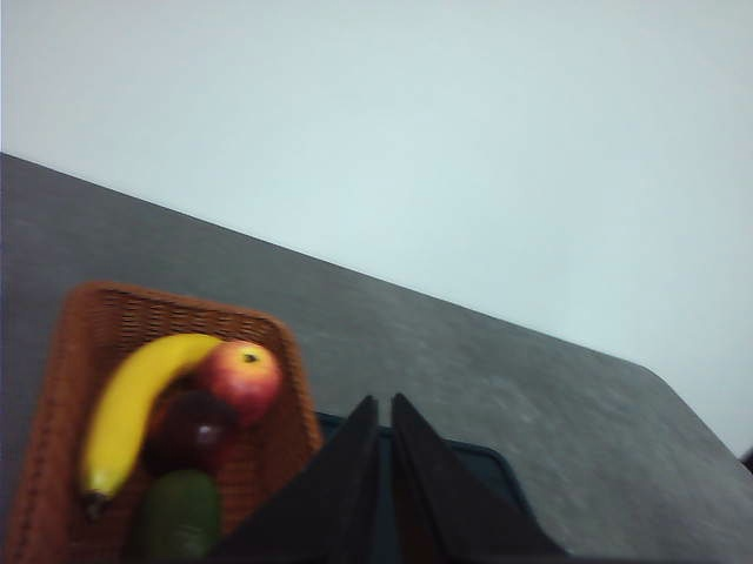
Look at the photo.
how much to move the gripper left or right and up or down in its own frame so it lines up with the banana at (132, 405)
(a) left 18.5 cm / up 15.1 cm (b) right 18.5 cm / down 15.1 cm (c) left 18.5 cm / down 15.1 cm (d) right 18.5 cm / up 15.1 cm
(c)
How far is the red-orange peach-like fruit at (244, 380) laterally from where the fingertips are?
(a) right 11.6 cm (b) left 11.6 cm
(b)
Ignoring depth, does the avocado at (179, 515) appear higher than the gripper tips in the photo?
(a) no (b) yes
(a)
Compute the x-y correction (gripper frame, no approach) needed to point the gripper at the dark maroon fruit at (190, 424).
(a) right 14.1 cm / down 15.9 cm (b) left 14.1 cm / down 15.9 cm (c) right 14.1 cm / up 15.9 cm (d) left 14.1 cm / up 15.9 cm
(b)
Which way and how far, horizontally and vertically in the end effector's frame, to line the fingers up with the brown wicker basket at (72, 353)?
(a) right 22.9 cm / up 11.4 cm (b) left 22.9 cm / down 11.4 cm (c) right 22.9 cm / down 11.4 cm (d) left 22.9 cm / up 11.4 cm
(b)
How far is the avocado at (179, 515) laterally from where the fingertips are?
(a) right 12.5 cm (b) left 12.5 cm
(b)
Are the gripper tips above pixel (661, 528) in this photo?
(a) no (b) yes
(b)
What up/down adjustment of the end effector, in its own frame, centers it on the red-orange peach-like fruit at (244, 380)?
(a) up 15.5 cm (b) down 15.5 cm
(b)
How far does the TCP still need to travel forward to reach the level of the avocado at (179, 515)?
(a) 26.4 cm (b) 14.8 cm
(b)
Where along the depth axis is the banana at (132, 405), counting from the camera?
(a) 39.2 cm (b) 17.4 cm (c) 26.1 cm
(a)
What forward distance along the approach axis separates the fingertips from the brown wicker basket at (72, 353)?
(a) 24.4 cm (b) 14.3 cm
(a)
